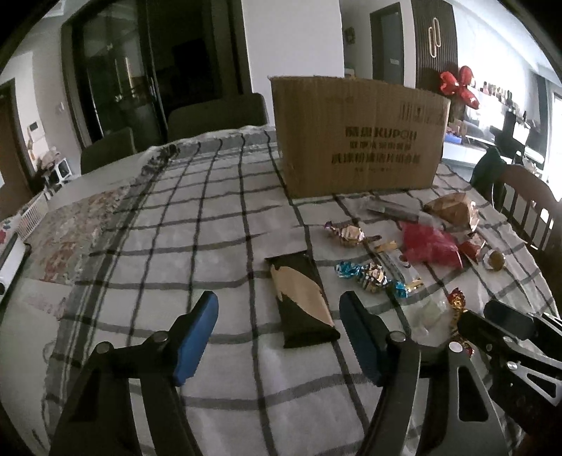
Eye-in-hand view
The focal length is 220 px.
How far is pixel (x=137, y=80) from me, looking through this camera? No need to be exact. 100 cm
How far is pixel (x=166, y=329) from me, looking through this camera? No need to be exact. 15 cm
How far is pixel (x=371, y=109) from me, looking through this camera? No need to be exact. 19 cm
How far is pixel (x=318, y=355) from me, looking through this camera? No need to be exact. 13 cm
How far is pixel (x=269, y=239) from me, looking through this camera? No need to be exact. 22 cm
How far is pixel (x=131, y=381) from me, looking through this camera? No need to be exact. 11 cm
